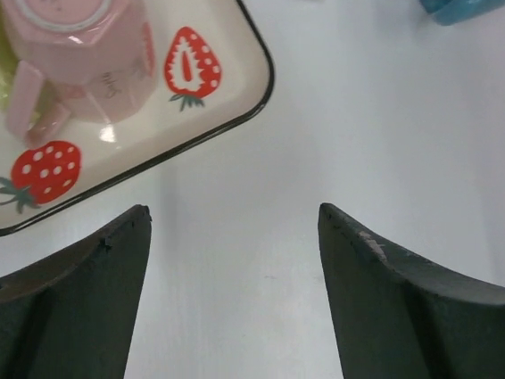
Operator: Say the salmon mug at (78, 27) is blown rightward. Does it drift toward the edge or the middle of the image?
A: the edge
B: the middle
Robot: B
Operator: To back off from the salmon mug at (78, 27), should the gripper head left or right in the camera's view?
A: right
B: left
Robot: A
